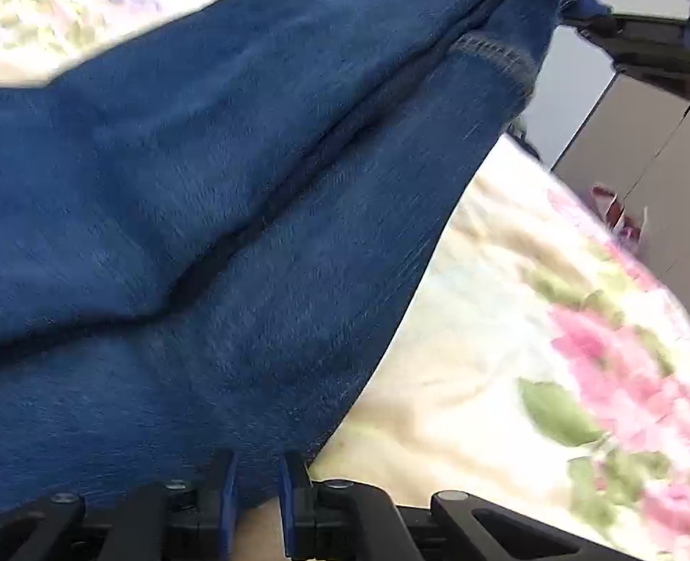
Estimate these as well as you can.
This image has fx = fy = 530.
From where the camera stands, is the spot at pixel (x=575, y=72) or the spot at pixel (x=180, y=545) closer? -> Pretty sure it's the spot at pixel (x=180, y=545).
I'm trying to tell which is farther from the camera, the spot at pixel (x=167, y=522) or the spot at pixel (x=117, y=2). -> The spot at pixel (x=117, y=2), it's more distant.
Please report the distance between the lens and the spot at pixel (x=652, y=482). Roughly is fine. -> The depth is 26 centimeters.
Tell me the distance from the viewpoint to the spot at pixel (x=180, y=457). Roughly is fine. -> I'd say 14 centimeters.
